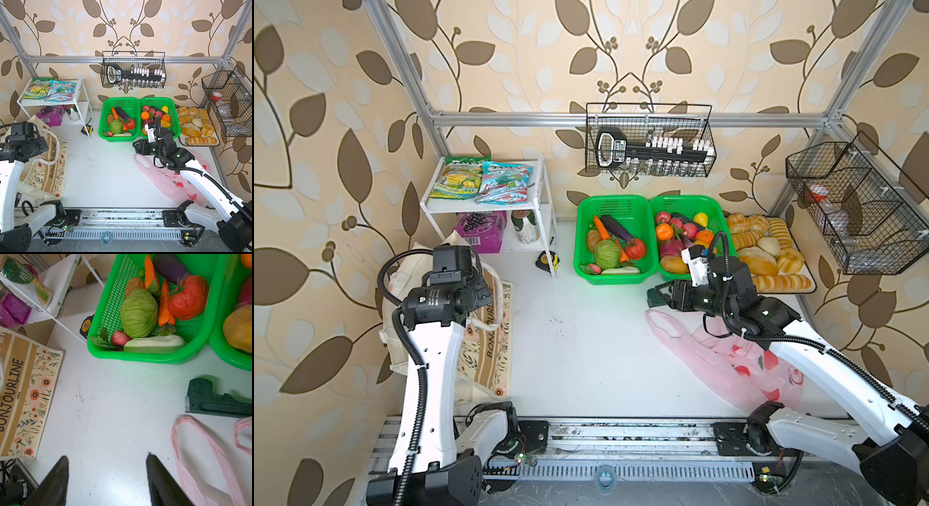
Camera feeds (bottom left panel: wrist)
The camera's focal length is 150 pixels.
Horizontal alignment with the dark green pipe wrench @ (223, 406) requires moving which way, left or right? For the dark green pipe wrench @ (223, 406), it's right.
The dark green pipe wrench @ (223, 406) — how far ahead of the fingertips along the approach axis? 135 millimeters.
